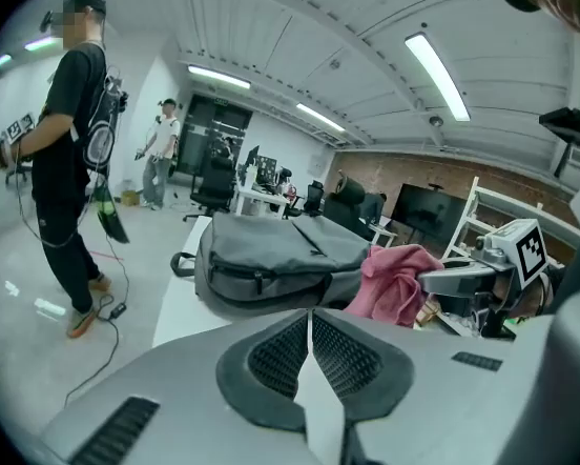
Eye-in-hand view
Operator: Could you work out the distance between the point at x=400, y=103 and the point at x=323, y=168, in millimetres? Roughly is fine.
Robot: 3635 millimetres
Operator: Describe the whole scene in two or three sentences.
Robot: A wide-angle view shows a bright office or lab with white walls, a brick wall at the back and long ceiling lights. A grey bag and a pink cloth lie on a white table in front of the gripper, and a robotic gripper with a black-and-white marker is on the right. A person in dark clothes stands on the left, with another person in a light top further back near desks and office chairs.
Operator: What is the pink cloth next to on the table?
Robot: The pink cloth is next to the grey bag.
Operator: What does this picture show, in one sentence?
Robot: It shows a gripper's view of a grey bag and a pink cloth on a table in an office-like workspace with people standing nearby.
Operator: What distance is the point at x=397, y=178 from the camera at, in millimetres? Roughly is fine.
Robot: 2985 millimetres
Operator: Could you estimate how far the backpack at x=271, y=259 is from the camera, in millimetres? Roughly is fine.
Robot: 297 millimetres
